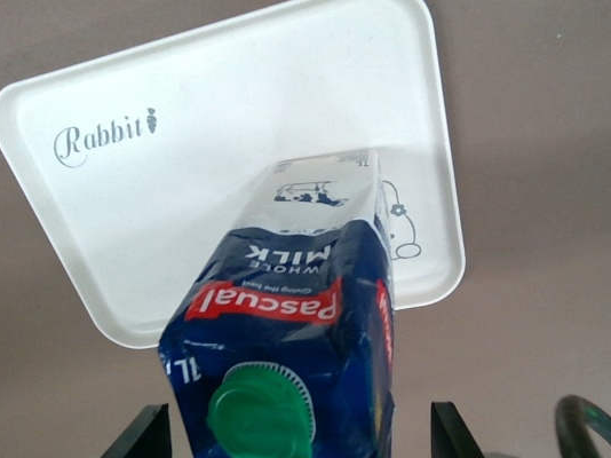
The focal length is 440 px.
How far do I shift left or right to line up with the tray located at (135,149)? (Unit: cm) 12.1 centimetres to the left.
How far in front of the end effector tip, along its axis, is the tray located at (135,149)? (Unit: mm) 154 millimetres.
